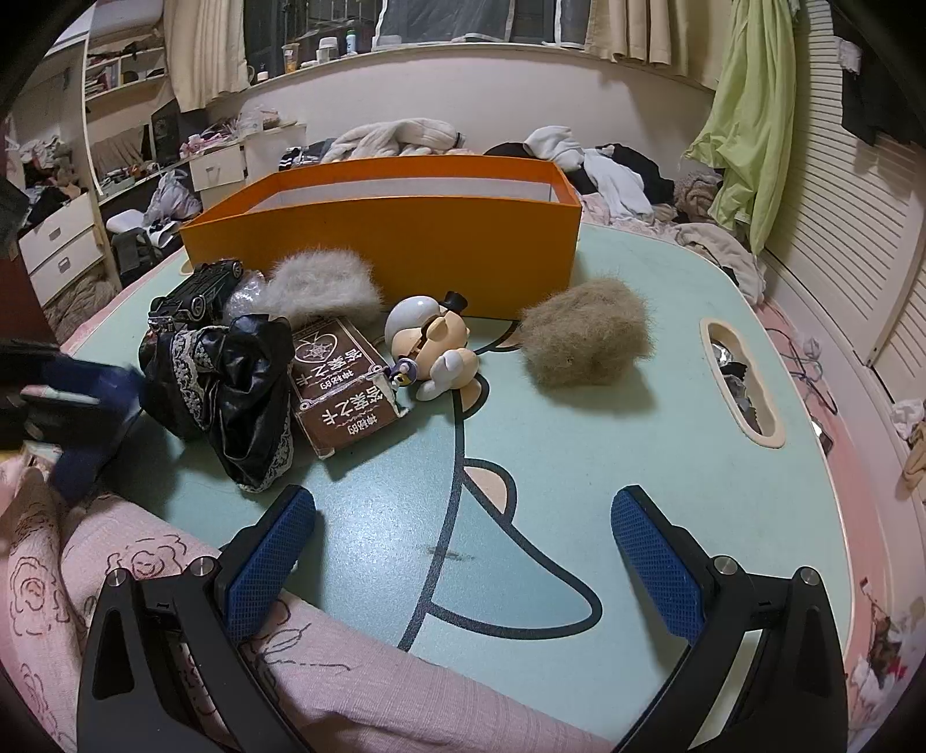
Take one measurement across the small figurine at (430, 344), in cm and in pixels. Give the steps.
True size ≈ 3.9 cm
Edge pixels: (424, 296), (437, 396)
Apparent size = sqrt((437 - 424)^2 + (396 - 296)^2) = 101 px
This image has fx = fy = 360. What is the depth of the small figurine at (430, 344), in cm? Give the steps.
Distance from the camera = focal length * true size / apparent size = 360 * 3.9 / 101 = 13.9 cm
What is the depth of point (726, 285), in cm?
23.4
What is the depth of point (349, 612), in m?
0.085
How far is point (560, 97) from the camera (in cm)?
96.0
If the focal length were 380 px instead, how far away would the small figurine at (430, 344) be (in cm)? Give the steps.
Distance from the camera = focal length * true size / apparent size = 380 * 3.9 / 101 = 14.7 cm
